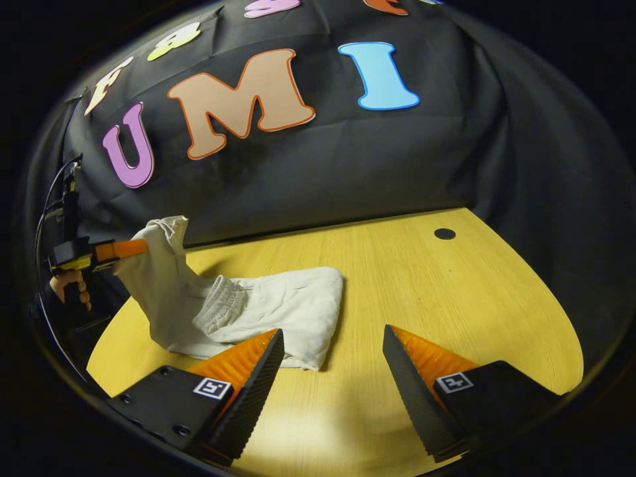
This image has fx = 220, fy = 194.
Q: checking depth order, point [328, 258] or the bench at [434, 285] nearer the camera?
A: the bench at [434, 285]
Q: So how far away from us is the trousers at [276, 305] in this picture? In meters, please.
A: about 0.361 meters
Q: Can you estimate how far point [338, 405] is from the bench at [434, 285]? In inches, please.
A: about 11.0 inches
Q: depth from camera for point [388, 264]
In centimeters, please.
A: about 42.9 centimeters
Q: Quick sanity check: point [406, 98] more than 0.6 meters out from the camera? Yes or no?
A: no
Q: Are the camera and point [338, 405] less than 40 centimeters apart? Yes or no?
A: yes
